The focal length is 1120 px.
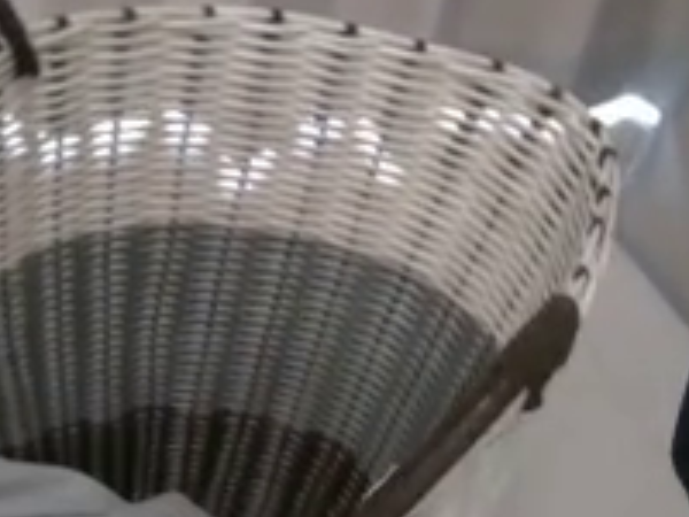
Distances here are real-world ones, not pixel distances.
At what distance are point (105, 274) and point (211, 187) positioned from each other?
0.282 feet

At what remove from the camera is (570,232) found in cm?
62.1

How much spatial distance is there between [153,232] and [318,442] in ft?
0.681

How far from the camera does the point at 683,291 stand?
1.284 meters

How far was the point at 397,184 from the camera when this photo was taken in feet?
2.284

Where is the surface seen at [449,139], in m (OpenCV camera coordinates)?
(0.059, -0.068, 0.676)

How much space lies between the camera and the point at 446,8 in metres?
1.333

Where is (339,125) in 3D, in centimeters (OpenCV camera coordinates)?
(-0.5, -7.7, 67.3)

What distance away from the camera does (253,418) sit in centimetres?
79.5

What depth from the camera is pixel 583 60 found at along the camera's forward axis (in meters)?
1.474

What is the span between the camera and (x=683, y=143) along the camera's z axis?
131.6cm

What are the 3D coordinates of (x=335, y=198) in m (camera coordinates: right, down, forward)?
(-0.007, -0.036, 0.702)

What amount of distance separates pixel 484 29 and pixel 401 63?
760 millimetres

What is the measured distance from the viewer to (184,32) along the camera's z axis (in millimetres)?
617

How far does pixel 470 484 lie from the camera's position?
0.419 metres
